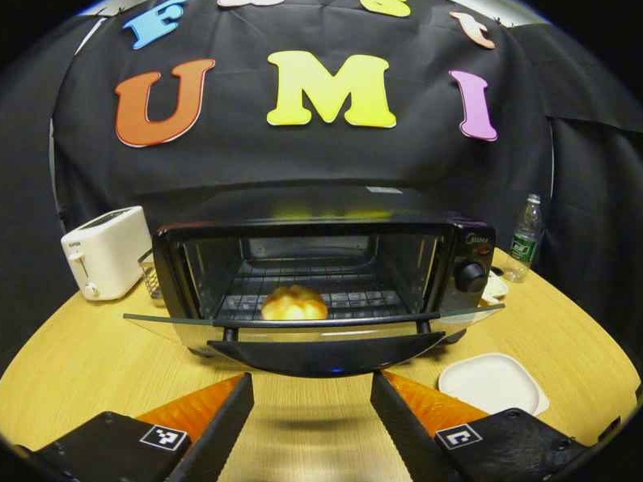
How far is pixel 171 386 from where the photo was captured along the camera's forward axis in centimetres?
20.8

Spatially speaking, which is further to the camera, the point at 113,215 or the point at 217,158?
the point at 217,158

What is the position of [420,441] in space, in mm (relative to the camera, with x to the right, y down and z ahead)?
(38, 81, 61)

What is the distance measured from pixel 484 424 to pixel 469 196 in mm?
734

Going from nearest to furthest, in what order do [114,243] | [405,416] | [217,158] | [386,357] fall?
[405,416] < [386,357] < [114,243] < [217,158]

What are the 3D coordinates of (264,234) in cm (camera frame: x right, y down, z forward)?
(-4.3, -0.6, 19.1)

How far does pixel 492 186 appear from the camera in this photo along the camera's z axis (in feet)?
2.122

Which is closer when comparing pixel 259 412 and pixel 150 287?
pixel 259 412

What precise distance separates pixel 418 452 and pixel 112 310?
480mm

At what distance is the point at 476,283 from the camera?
21.0 cm

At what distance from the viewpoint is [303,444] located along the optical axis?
0.520 ft

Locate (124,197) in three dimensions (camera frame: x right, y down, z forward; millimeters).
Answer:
(-510, -146, 522)

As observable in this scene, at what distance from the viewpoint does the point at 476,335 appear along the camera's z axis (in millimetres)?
288

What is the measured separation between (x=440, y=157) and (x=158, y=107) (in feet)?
2.416

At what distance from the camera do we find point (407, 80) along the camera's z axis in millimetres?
533

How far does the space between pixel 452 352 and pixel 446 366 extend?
0.030 metres

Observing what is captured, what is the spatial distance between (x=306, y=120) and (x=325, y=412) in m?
0.612

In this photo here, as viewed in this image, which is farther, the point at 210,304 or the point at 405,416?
the point at 210,304

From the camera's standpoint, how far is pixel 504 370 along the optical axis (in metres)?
0.216

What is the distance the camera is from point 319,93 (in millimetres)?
522

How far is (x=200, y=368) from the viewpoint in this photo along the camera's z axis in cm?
24.1

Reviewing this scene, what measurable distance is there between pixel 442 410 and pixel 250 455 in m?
0.182

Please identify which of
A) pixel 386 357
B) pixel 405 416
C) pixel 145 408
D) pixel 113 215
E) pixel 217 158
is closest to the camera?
pixel 405 416
